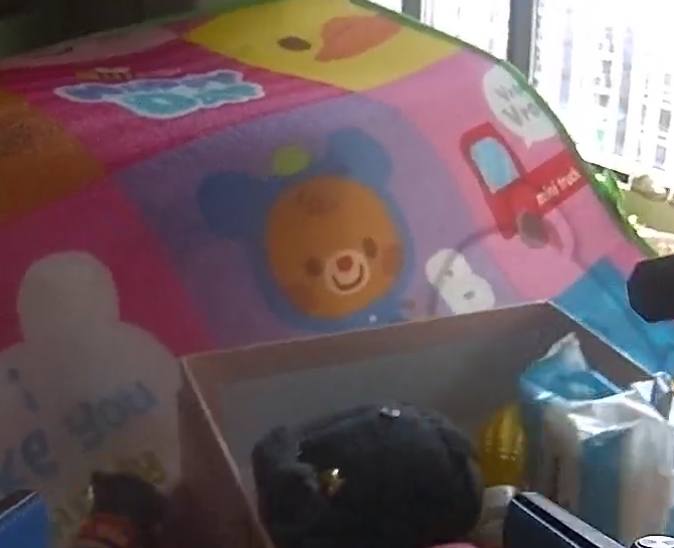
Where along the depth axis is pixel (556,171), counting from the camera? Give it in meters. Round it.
0.55 meters.
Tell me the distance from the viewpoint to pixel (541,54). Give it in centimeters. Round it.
269 centimeters.
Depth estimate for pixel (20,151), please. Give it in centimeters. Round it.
38 centimeters.
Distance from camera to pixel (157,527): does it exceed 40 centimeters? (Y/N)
N.
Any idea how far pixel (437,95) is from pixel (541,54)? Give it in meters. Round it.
2.39 meters.
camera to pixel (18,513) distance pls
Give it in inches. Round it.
5 inches.
